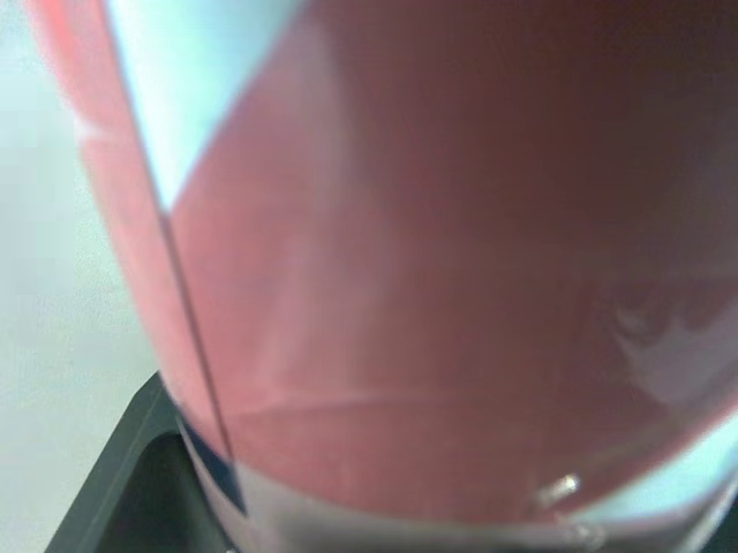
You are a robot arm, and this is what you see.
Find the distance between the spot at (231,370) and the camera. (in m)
0.079 metres
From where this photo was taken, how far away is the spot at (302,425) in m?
0.072 metres
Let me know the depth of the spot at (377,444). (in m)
0.072 metres
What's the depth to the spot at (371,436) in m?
0.073 metres
